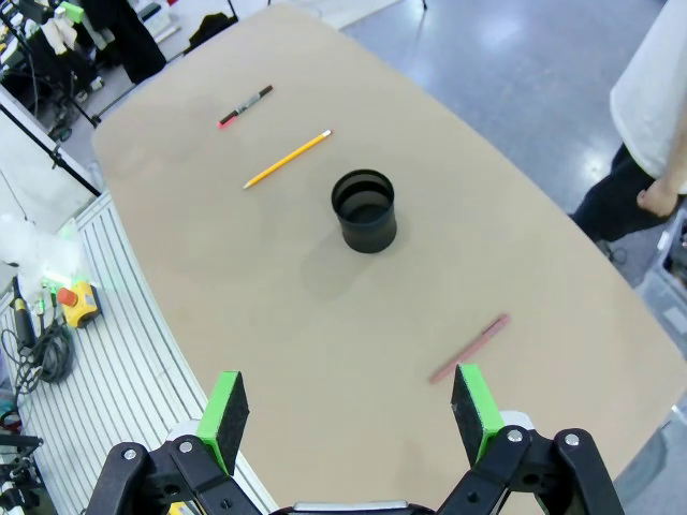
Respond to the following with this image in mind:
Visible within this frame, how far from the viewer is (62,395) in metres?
0.72

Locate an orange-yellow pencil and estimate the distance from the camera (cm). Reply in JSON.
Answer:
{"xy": [287, 160], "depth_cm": 64.6}

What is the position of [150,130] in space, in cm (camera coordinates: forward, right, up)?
(74.7, -42.2, 30.0)

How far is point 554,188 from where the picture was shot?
1.55 m

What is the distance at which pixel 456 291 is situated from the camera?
530mm

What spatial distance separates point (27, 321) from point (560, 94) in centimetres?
244.4

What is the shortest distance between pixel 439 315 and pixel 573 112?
179.0 cm

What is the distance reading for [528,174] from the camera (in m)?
1.59

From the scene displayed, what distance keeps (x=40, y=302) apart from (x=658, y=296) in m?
2.03

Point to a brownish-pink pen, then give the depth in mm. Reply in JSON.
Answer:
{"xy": [469, 348], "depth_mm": 498}

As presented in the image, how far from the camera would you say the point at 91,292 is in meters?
0.76

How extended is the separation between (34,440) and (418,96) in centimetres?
101.8

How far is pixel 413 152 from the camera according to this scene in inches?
24.26

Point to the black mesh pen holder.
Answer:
(364, 210)

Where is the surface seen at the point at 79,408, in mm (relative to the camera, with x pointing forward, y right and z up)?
(707, -603, -323)

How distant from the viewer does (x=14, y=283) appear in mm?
824

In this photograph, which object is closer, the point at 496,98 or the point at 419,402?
the point at 419,402

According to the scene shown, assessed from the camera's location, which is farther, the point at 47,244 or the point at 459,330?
the point at 47,244

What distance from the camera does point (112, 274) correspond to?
0.81 metres

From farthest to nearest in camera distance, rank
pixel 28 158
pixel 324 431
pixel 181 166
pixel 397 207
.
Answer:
pixel 28 158 → pixel 181 166 → pixel 397 207 → pixel 324 431
